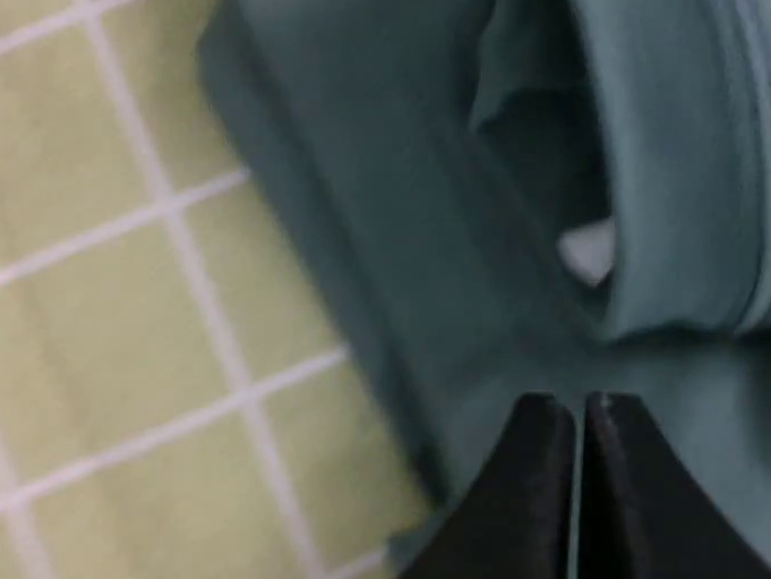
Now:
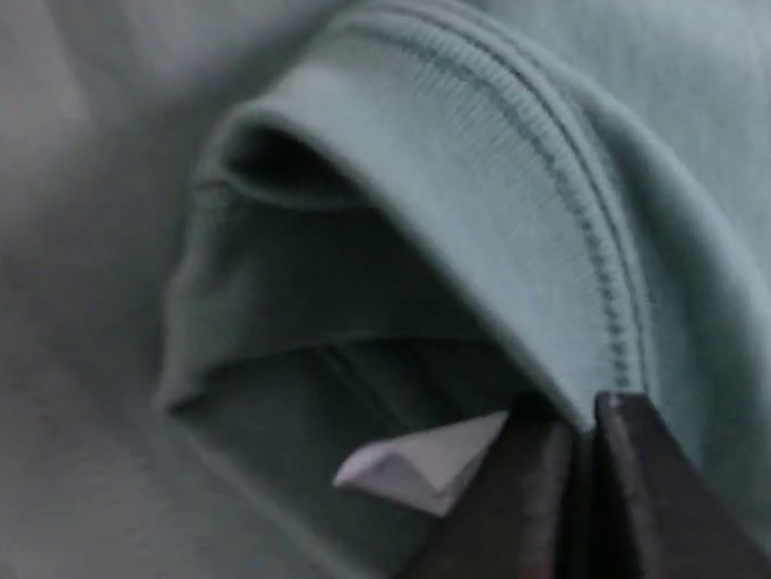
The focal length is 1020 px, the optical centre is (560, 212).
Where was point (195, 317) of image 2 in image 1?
[500, 61]
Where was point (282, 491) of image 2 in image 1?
[553, 191]
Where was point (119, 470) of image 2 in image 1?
[443, 172]
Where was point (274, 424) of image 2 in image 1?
[549, 144]
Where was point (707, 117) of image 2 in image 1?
out of view
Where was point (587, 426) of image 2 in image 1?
on the gripper
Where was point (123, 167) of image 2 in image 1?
out of view
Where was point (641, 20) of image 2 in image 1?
out of view
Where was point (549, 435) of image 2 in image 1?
on the gripper
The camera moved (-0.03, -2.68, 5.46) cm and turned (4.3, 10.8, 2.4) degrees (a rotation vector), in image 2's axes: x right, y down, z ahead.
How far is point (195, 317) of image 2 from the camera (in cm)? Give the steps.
Same point in image 1: (500, 61)
Lens distortion: small
Without the rotation = (500, 61) rotated by (-4.3, -10.8, -2.4) degrees = (299, 142)
Disparity in y = 142 − 317 = -175 px
Pixels from centre = 142 − 212 = -70 px
Depth = (focal length × move down − pixels from centre × move ahead) / disparity = (1020 × (-2.68) − (-70) × 5.46) / (-175) = (-2733.6 − (-382.2)) / (-175) = -2351.4 / (-175) = 13.4 cm
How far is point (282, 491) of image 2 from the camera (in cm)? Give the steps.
Same point in image 1: (553, 191)
Lens distortion: small
Without the rotation = (553, 191) rotated by (-4.3, -10.8, -2.4) degrees = (359, 273)
Disparity in y = 273 − 491 = -218 px
Pixels from centre = 273 − 212 = 61 px
Depth = (focal length × move down − pixels from centre × move ahead) / disparity = (1020 × (-2.68) − 61 × 5.46) / (-218) = (-2733.6 − 333.06) / (-218) = -3066.66 / (-218) = 14.1 cm
